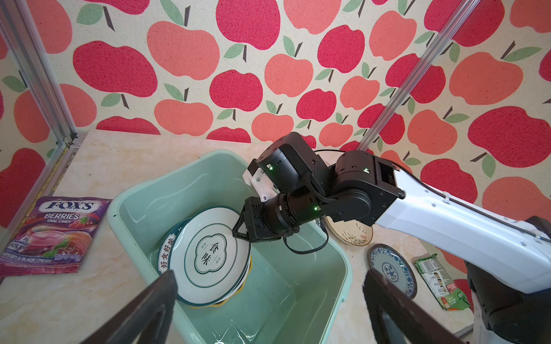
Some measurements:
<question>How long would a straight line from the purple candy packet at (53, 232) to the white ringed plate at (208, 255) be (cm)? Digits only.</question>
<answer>29.9</answer>
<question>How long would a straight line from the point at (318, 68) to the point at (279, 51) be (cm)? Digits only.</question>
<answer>16.8</answer>
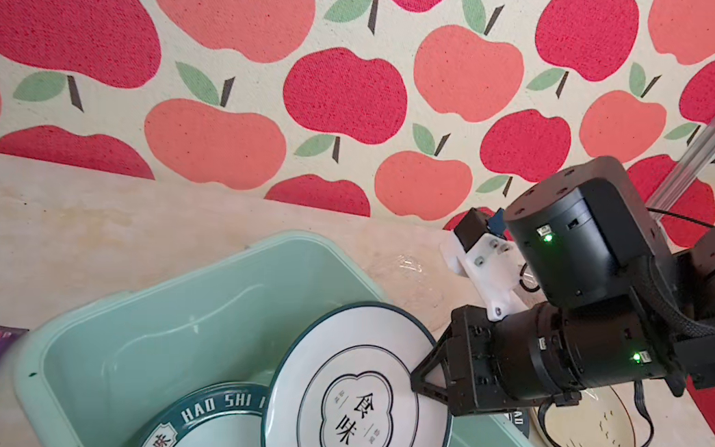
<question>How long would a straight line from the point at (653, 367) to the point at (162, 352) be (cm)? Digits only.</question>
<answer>38.5</answer>
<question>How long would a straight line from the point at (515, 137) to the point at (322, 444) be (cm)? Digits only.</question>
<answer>61.0</answer>
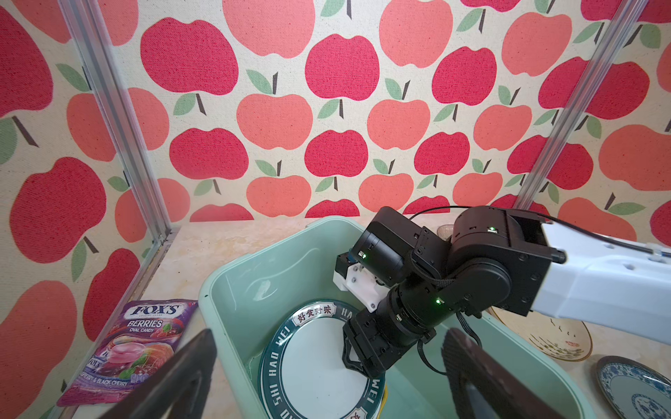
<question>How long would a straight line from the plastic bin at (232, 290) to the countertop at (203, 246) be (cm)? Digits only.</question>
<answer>35.0</answer>
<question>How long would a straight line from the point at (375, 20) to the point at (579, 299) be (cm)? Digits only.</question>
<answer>60.0</answer>
